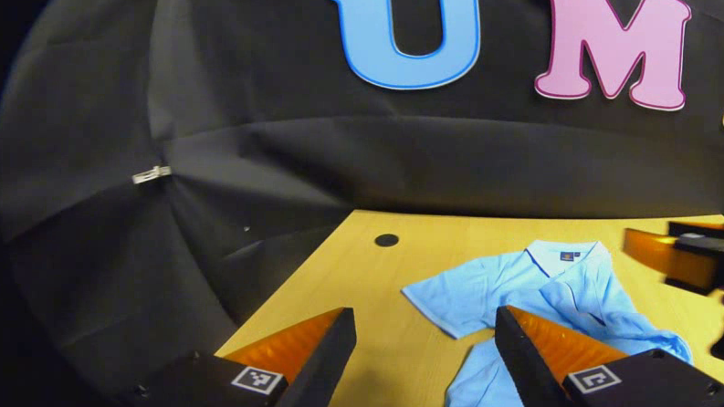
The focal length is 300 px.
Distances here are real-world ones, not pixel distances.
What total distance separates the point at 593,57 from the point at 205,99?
0.849 metres

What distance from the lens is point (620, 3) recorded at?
237 millimetres

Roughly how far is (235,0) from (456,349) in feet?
2.937

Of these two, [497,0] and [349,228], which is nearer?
[497,0]

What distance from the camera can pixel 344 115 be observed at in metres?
0.568

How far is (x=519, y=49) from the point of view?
379mm

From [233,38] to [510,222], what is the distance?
32.40 inches

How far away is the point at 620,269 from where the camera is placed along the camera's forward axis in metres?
0.372

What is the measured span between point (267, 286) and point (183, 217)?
0.321 meters

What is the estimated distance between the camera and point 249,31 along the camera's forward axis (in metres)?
0.518

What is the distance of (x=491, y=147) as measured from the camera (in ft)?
1.669

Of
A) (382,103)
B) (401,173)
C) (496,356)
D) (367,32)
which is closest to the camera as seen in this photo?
(496,356)

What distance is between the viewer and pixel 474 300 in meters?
0.430

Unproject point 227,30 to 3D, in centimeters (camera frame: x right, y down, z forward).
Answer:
(-35.1, -44.2, 52.9)

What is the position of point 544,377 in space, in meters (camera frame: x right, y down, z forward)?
(0.060, 0.076, 0.073)

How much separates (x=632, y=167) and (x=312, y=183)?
74.4 centimetres

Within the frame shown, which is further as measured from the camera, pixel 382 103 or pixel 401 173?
pixel 401 173

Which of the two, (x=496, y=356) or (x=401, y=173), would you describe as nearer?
(x=496, y=356)

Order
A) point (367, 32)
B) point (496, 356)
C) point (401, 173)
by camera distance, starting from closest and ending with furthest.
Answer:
point (496, 356) → point (367, 32) → point (401, 173)

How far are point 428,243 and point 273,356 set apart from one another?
1.738ft

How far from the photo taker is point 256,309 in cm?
78.8

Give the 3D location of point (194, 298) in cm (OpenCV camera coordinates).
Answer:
(-47.4, 29.9, 67.3)

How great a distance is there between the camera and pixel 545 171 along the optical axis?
496mm
